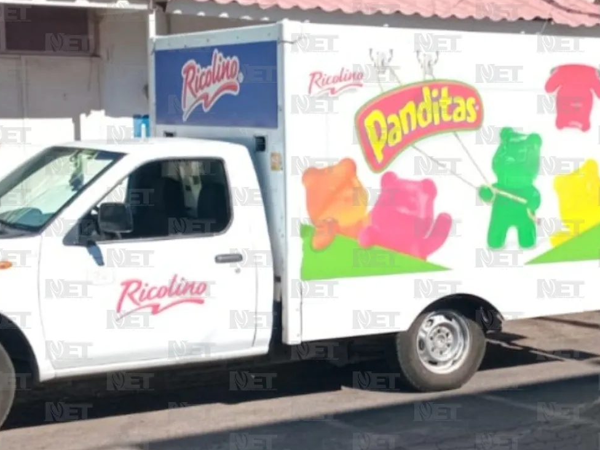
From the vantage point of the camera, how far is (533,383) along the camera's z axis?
28.2 ft

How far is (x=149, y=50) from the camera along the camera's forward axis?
9802 mm

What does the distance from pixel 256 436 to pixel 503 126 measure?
2887 millimetres

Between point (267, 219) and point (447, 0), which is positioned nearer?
point (267, 219)

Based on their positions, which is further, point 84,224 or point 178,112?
point 178,112

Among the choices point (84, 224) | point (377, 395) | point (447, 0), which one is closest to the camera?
point (84, 224)

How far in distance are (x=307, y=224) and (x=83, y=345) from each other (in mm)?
1642

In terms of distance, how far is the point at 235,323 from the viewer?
7388 mm

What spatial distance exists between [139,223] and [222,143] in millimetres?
845

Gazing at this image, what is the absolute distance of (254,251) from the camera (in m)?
7.43

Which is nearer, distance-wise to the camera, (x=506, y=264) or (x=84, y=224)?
(x=84, y=224)

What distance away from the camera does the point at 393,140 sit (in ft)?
25.7

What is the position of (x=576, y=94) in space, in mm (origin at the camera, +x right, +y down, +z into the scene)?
(2069, -974, 8549)

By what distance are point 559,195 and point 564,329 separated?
2779mm

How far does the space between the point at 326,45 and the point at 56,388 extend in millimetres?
3198

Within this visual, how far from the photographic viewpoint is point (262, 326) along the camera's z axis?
24.6 feet

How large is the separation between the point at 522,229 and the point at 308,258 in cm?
179

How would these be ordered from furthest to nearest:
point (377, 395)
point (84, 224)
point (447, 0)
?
point (447, 0) > point (377, 395) > point (84, 224)

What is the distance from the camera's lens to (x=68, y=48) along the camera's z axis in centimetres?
1230

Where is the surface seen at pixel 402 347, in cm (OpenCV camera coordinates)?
(73, 86, 808)

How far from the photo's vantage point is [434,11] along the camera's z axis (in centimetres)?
1297

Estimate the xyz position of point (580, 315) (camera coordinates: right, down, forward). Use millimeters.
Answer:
(2876, 932, 11741)

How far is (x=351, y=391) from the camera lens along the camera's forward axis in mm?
8386
